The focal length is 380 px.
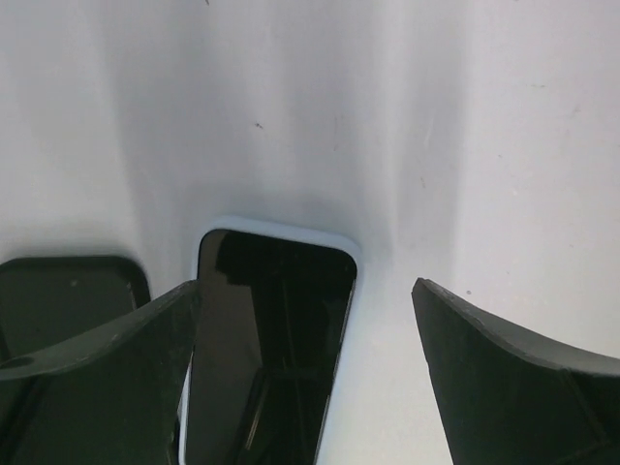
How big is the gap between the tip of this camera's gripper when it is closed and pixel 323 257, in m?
0.020

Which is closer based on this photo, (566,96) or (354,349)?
(566,96)

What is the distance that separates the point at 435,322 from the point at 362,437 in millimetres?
115

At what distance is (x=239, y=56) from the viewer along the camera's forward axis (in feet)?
0.489

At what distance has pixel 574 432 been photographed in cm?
6.1

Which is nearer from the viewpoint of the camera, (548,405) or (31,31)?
(548,405)

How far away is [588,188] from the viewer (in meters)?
0.156

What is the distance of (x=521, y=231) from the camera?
0.164m

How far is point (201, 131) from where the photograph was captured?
6.26 inches

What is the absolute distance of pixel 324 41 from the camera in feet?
0.477

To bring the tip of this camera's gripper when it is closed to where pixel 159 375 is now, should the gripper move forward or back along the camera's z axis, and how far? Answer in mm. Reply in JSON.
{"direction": "back", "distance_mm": 43}

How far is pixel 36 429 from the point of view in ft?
0.200

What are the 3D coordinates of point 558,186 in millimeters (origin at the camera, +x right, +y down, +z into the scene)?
(103, -21, 157)

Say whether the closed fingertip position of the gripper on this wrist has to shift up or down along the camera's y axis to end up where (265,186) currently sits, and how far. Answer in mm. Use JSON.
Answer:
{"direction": "up", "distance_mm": 39}

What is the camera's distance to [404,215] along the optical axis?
0.541 feet

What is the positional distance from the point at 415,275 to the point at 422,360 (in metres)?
0.047

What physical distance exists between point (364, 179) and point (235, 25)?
0.079m

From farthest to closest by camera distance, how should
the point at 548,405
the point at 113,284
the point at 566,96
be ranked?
the point at 113,284 > the point at 566,96 > the point at 548,405

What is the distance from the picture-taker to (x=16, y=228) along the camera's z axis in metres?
0.178

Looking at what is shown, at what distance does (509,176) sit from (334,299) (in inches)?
3.58

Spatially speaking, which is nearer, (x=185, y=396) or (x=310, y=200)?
(x=310, y=200)

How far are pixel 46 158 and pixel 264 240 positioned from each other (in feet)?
0.342

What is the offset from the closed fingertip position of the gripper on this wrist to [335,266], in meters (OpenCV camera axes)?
(0.012, -0.004, 0.018)

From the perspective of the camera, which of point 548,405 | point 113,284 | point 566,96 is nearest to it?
point 548,405

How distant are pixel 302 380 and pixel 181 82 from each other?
0.145 meters

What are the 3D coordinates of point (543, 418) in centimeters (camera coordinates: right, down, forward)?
(4.1, 3.2, 6.6)

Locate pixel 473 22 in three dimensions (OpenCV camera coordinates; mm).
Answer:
(60, -80, 140)
